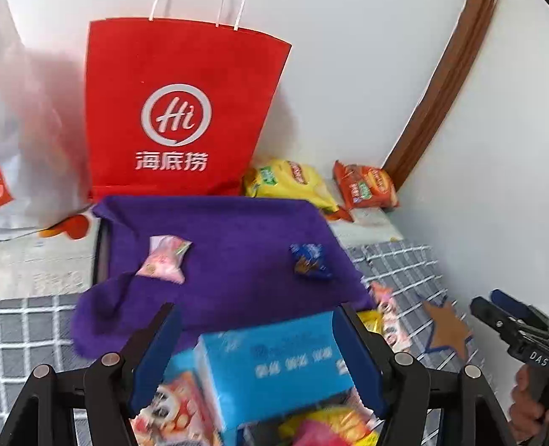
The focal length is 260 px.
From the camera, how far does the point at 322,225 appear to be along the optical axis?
1.378 ft

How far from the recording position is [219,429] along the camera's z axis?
15.9 cm

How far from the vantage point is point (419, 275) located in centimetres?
46.0

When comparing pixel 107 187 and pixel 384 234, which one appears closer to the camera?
pixel 107 187

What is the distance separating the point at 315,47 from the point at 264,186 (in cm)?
26.3

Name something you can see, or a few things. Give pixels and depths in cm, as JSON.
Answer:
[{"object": "red paper bag", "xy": [181, 114], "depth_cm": 27.7}, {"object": "light blue box", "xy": [274, 364], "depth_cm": 19.7}, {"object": "small blue snack pack", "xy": [309, 261], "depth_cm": 36.2}, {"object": "purple cloth", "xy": [236, 250], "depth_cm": 35.4}, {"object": "pink candy pack", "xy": [163, 259], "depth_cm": 27.8}, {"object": "yellow chip bag", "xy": [291, 180], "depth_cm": 46.6}]

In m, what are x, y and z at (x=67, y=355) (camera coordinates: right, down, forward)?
(-0.202, 0.128, 0.169)

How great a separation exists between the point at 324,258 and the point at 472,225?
0.417 m

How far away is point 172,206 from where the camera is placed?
1.136 ft

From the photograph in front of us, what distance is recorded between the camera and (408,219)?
66.0 cm

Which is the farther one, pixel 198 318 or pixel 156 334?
pixel 198 318

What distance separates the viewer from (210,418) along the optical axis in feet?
0.576

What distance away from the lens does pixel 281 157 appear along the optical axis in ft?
1.723

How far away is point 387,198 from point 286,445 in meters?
0.573

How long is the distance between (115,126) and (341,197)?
47.2cm

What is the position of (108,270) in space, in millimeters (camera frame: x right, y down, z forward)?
(-193, 53, 254)

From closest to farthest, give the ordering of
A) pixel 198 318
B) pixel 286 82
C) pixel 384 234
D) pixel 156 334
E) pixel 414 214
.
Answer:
pixel 156 334
pixel 198 318
pixel 286 82
pixel 384 234
pixel 414 214

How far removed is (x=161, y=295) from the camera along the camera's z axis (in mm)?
264
